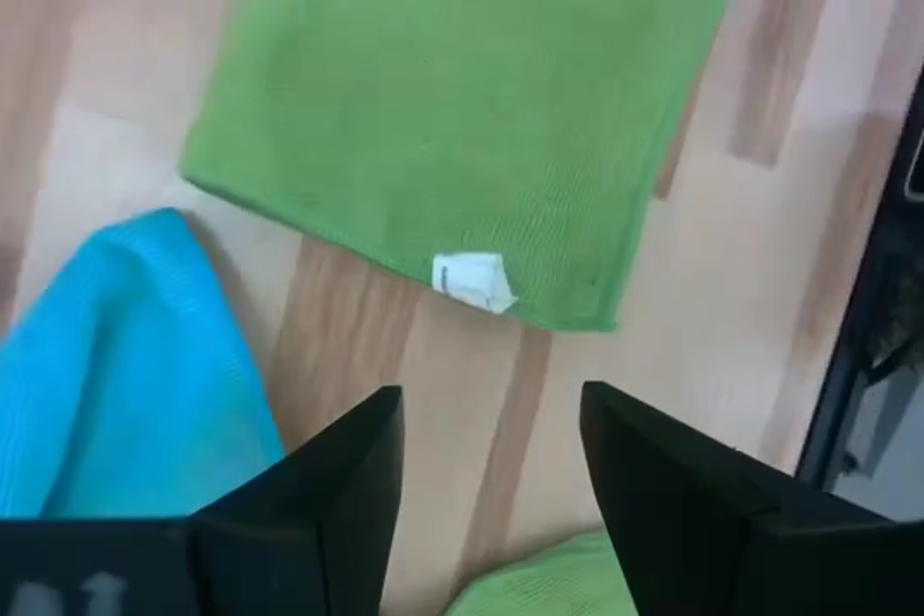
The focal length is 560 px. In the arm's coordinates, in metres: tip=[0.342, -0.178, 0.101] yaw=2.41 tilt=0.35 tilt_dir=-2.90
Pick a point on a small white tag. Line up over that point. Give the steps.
Small white tag: pixel (470, 279)
Where the gripper would land: (412, 345)
Error right in the image: about 0.014 m
Error up in the image: about 0.025 m
Image right, in the arm's axes = (cos(yaw), sin(yaw)) = (cos(2.41), sin(2.41)) = (-0.744, 0.668)
Image up, in the arm's axes = (-sin(yaw), cos(yaw)) = (-0.668, -0.744)
Move = error right * image right + error up * image up = 0.014 * (-0.744, 0.668) + 0.025 * (-0.668, -0.744) = (-0.027, -0.009) m
Goal = tip + move = (0.342, -0.178) + (-0.027, -0.009) = (0.315, -0.187) m
Distance to move = sqrt((-0.027)^2 + (-0.009)^2) = 0.028 m
Lined up before the move (within 0.02 m)? 0.028 >= 0.02, so no
